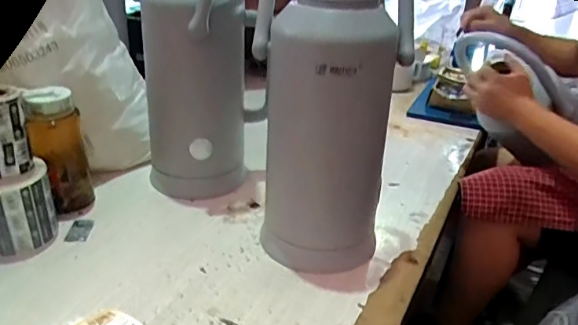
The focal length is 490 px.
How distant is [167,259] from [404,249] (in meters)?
0.357

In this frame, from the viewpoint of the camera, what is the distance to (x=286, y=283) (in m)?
0.656

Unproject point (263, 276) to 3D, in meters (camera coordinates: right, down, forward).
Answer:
(-0.035, 0.155, 0.666)

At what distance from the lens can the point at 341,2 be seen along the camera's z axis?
52.4 centimetres

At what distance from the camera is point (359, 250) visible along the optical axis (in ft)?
2.302

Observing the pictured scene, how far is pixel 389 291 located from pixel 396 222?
163 millimetres

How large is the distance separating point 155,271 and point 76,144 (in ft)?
0.824

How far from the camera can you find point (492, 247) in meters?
0.867

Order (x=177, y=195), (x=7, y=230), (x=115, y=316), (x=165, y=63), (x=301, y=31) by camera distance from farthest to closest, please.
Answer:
1. (x=177, y=195)
2. (x=165, y=63)
3. (x=7, y=230)
4. (x=301, y=31)
5. (x=115, y=316)

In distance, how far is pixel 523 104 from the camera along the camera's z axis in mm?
773

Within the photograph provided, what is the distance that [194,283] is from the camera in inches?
25.55

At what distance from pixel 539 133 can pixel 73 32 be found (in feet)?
2.479

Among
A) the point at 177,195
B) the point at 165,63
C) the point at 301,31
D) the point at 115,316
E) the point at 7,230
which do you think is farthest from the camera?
the point at 177,195

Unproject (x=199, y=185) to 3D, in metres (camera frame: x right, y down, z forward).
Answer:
(-0.152, 0.039, 0.830)

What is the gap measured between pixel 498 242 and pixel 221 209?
0.480 metres

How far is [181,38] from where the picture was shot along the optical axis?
70.1cm

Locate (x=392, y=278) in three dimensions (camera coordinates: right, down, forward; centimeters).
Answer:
(14.2, 15.9, 67.7)

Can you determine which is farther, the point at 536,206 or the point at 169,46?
the point at 536,206

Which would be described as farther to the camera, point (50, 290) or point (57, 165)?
point (57, 165)

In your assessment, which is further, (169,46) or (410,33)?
(169,46)

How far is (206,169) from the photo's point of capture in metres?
0.817

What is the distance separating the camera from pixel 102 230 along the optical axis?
739 millimetres

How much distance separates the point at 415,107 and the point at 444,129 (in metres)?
0.091
